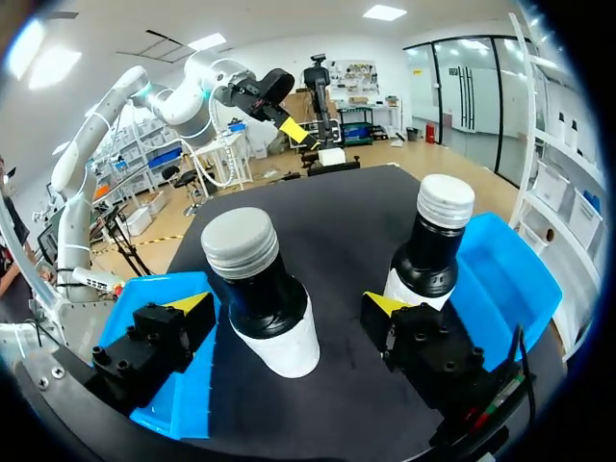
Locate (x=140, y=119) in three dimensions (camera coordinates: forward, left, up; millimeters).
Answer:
(2920, 3312, 2232)

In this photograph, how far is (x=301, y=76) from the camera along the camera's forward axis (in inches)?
128.49

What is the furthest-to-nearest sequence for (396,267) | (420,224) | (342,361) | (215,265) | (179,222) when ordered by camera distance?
(179,222) > (342,361) > (396,267) > (420,224) > (215,265)

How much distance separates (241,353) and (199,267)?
21.4 centimetres

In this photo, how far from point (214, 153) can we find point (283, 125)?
2651mm

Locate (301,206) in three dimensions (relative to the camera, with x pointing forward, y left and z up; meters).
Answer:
(0.504, -0.013, 0.046)

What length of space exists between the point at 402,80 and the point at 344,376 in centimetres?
520.7

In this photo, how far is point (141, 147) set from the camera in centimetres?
322.8

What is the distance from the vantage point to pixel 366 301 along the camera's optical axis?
9.9cm

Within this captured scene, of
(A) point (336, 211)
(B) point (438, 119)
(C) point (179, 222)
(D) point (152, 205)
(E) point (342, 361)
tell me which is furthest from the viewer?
(B) point (438, 119)

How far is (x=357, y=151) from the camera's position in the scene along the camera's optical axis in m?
3.223

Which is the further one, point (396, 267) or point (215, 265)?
point (396, 267)

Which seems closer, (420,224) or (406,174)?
(420,224)

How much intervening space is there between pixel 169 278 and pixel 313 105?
249.2 cm

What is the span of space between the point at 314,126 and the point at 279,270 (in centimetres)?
347.4

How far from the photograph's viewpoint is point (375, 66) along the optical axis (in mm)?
3139

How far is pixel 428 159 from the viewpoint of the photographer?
2.607m

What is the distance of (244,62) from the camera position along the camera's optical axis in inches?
116.37

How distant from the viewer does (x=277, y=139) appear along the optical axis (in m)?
3.787

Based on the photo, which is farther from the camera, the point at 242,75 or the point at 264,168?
the point at 264,168

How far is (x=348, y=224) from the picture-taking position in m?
0.414

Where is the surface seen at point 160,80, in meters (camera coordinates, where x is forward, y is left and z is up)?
(2.725, 2.864, 3.048)

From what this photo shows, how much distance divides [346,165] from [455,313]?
91.60 inches
